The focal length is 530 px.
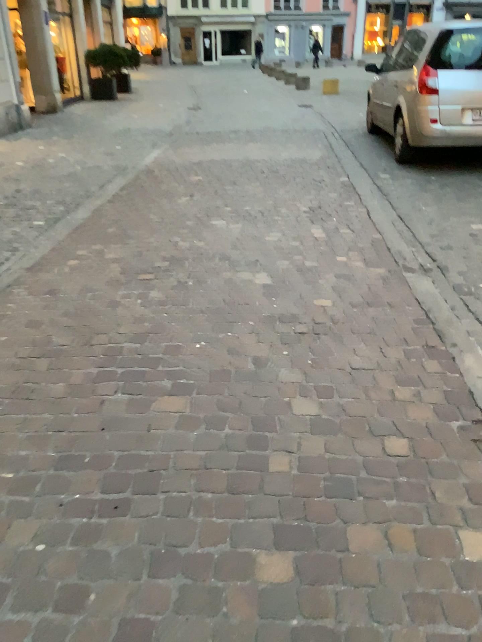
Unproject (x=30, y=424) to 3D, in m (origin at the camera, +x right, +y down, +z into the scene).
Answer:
(-0.83, 0.44, 2.10)

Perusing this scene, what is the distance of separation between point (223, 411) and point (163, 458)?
1.14 feet

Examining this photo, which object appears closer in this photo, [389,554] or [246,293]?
[389,554]

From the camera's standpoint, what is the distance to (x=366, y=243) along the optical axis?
13.1 ft

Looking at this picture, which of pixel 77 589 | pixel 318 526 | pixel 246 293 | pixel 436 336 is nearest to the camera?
pixel 77 589

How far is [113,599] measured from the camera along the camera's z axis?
1.39 m

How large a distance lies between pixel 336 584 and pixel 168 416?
93cm

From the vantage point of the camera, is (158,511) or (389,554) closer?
(389,554)

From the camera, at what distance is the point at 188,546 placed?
154 centimetres

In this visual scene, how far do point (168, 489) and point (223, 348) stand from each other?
3.10 ft

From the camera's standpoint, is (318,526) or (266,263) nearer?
(318,526)

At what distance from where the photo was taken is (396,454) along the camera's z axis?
6.23 feet

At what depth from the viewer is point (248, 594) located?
55.1 inches

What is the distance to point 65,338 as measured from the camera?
9.04ft

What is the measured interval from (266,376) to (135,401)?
579 millimetres

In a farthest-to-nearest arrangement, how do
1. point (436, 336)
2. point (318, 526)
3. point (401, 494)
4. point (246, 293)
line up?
point (246, 293) → point (436, 336) → point (401, 494) → point (318, 526)

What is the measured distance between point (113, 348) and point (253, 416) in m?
0.89

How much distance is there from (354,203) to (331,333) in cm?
260

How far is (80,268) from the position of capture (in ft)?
12.1

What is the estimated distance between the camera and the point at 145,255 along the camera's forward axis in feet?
12.5

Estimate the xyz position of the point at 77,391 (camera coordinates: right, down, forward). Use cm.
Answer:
(-70, 33, 230)

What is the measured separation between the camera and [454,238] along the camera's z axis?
414 centimetres

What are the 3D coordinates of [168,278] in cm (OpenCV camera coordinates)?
(-46, -23, 342)
